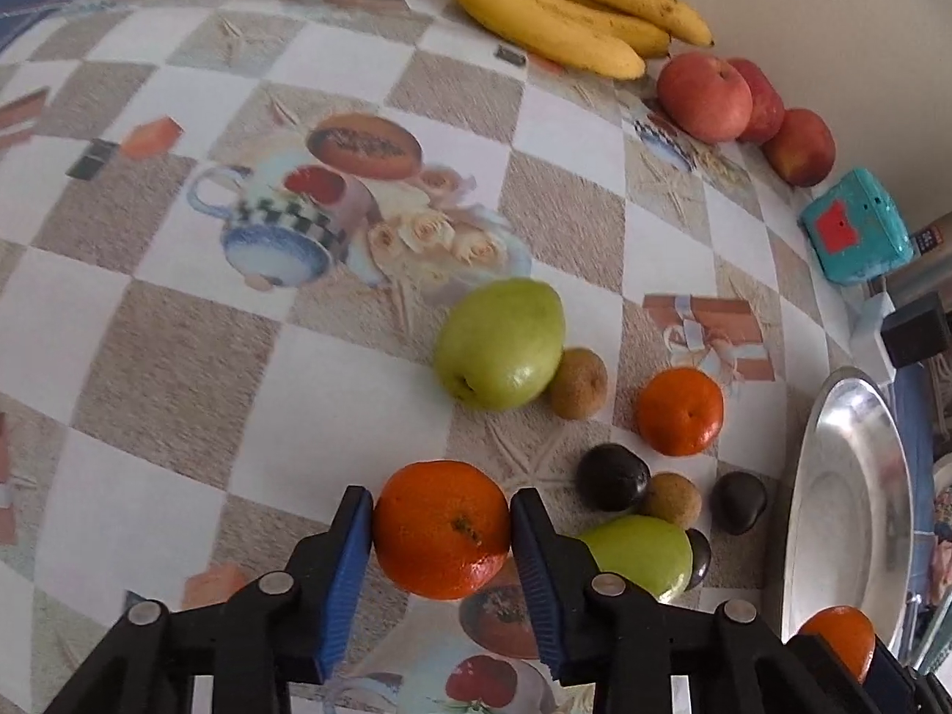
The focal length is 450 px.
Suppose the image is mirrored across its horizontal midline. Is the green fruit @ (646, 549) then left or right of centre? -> right
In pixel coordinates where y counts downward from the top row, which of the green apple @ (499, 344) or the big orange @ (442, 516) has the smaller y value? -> the green apple
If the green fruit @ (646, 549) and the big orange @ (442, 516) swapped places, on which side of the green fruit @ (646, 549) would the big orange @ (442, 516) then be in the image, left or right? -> right
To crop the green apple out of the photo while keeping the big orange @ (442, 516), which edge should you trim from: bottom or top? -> top
